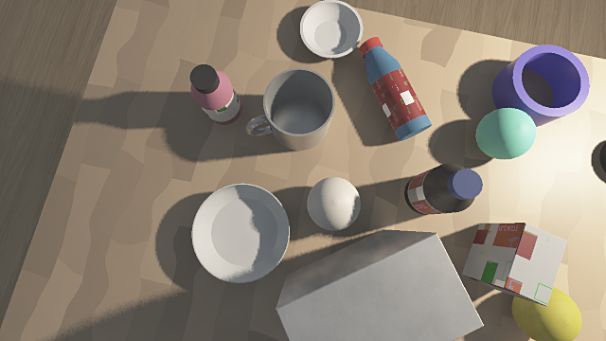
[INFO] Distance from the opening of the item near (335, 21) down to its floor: 1.9 cm
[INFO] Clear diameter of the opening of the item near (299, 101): 7.9 cm
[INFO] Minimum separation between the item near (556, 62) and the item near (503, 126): 0.6 cm
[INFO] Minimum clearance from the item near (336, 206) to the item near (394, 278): 2.5 cm
